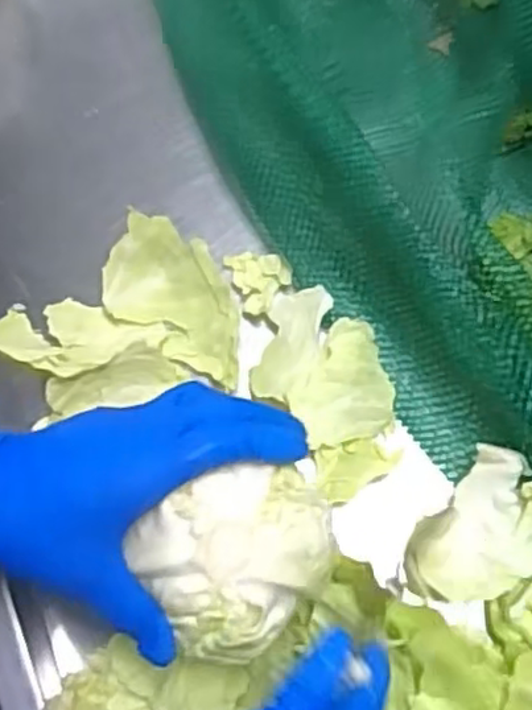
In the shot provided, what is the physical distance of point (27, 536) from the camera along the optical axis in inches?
14.91

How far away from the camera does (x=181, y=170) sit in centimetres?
60.4

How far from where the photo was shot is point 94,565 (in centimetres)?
38.6

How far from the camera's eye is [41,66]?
655 mm

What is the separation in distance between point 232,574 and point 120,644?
0.113 metres

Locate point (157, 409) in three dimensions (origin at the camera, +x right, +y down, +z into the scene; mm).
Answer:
(-53, 26, 411)

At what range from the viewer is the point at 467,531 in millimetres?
489

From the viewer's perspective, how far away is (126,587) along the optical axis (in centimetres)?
39.2

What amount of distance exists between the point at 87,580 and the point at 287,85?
0.311 meters

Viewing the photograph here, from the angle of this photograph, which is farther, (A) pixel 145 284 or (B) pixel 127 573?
(A) pixel 145 284

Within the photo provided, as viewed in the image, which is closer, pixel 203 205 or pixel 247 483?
pixel 247 483

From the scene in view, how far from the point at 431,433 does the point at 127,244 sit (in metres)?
0.235

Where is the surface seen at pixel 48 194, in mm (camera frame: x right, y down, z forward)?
(-160, -120, 614)

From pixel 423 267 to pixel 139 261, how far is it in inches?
7.64

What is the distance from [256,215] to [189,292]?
0.240 ft

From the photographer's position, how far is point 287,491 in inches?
16.21

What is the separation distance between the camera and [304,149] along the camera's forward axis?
519 millimetres

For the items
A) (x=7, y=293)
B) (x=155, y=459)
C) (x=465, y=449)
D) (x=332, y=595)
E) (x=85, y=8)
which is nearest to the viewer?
(x=155, y=459)

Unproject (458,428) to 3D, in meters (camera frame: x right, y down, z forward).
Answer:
(0.126, 0.047, 0.526)

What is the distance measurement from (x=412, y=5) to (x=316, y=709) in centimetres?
52.9

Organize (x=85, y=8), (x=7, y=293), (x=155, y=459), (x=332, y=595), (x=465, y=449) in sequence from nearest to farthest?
(x=155, y=459) → (x=332, y=595) → (x=465, y=449) → (x=7, y=293) → (x=85, y=8)

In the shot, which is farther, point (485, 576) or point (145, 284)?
point (145, 284)

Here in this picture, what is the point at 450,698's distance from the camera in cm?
41.2
